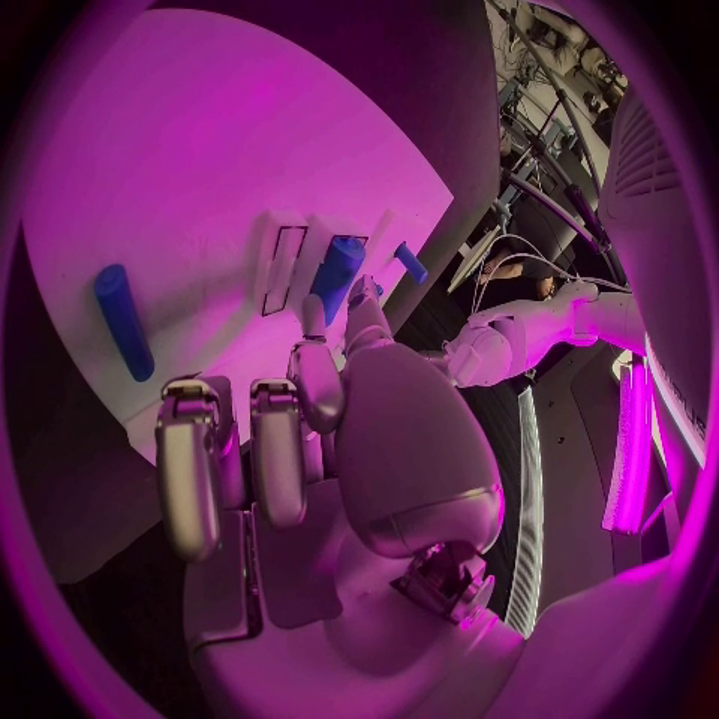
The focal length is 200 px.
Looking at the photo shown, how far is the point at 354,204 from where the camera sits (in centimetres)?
13.3

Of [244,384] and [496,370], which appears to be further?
[496,370]

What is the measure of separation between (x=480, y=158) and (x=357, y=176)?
26.7cm

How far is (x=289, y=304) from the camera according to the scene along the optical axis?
143 millimetres

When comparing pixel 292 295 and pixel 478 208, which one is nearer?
pixel 292 295

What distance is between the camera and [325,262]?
12.4cm

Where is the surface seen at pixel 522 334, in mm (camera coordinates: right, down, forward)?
(303, -35, 288)

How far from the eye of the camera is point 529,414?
231.8 centimetres

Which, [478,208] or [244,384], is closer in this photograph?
[244,384]

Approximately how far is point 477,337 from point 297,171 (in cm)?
33.4

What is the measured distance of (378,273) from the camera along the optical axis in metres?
0.252

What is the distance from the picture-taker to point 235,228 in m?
0.084

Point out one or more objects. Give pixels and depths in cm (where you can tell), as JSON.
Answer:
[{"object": "blue rod", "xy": [123, 319]}, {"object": "long blue block", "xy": [339, 270], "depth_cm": 12.7}]

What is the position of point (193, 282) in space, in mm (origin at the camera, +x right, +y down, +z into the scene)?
(-84, -32, 83)

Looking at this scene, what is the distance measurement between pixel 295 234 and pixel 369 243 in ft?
0.337

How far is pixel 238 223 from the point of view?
0.272 feet

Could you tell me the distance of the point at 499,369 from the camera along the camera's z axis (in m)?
0.297

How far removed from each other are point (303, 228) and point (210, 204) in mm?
50
